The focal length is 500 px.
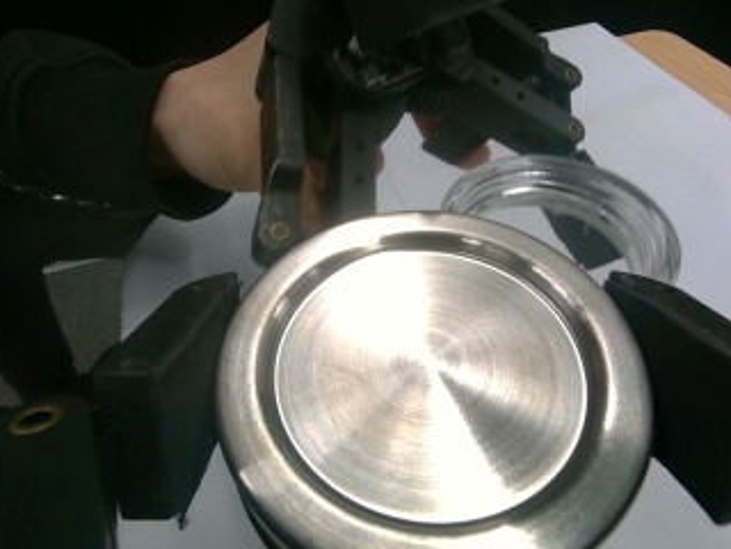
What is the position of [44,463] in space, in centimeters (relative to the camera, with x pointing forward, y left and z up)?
(5.4, 3.5, -2.0)

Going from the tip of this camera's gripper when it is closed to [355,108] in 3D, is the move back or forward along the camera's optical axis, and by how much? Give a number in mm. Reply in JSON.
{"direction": "forward", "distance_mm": 32}

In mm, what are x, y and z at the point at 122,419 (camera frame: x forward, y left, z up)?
(64, 31, -18)

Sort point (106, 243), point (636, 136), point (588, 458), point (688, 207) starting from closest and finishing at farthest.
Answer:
point (588, 458), point (106, 243), point (688, 207), point (636, 136)

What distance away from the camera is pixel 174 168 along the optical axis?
0.219 meters

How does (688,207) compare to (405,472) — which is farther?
(688,207)

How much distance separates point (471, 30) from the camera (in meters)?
0.169

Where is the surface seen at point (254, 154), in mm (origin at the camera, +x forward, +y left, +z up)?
(187, 41, 45)

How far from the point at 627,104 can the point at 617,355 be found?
43.9cm

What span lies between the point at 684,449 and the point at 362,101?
0.379 feet

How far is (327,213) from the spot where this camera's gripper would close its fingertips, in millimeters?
47

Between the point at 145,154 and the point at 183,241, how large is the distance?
14.8 centimetres

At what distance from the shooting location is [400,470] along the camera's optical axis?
68mm

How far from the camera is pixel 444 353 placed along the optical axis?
0.249 ft

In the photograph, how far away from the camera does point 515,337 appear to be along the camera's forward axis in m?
0.076

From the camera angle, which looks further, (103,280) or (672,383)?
(103,280)

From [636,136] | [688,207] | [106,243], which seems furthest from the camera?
[636,136]

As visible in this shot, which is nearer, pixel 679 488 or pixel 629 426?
pixel 629 426

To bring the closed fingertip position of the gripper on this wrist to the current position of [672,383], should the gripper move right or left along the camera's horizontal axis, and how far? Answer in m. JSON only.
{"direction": "right", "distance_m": 0.036}

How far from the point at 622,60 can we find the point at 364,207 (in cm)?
46.7

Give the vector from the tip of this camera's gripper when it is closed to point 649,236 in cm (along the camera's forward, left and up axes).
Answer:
(3.9, -7.7, 1.8)

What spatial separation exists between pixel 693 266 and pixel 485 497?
0.320 metres

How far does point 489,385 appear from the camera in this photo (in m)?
0.073

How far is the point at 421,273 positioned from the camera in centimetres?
8.3

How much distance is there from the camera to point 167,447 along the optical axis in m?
0.065

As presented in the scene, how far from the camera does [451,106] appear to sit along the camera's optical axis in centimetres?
16.7

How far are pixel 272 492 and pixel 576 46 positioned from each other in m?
0.556
